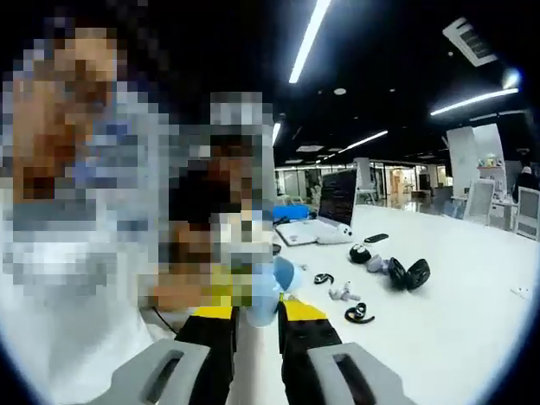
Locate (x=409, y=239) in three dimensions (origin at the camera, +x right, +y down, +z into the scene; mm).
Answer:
(498, 120, 499)

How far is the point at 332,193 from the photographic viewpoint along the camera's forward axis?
2.730ft

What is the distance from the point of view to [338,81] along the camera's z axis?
7.487ft

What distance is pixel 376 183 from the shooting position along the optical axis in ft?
16.174

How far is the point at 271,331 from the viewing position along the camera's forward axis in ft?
0.704

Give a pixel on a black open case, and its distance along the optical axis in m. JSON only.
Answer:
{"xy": [412, 274], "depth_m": 0.263}

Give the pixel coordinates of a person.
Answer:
(70,221)

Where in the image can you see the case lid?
[287,274]

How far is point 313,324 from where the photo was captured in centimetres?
7.0

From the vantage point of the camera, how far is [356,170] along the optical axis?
63.2 centimetres

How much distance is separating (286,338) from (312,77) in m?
3.037

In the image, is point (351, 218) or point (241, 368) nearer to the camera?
point (241, 368)

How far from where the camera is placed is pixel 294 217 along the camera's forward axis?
122.9 cm

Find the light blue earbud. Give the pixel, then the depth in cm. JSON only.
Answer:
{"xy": [262, 298], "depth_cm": 9.4}

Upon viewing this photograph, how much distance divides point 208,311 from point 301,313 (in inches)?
1.94

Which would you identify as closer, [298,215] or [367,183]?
[298,215]

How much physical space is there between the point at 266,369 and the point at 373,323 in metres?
0.165

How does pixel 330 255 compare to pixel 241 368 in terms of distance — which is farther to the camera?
pixel 330 255

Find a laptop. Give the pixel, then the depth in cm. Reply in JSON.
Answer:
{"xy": [333, 203], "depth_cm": 80.5}

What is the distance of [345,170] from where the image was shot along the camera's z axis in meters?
0.730

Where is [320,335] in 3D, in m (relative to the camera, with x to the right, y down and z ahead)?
(0.023, 0.057, 0.062)

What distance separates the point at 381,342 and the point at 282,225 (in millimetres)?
781
